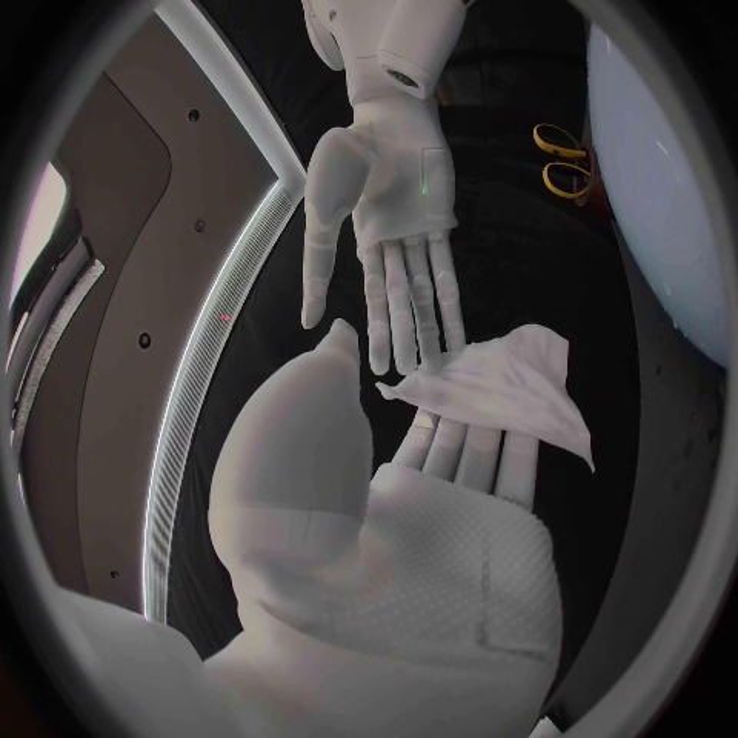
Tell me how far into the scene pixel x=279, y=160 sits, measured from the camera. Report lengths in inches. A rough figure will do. 42 inches
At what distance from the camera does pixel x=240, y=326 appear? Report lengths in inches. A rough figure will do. 42 inches
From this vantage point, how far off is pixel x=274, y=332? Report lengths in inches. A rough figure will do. 37 inches
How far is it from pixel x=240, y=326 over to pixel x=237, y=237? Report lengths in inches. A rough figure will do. 18 inches
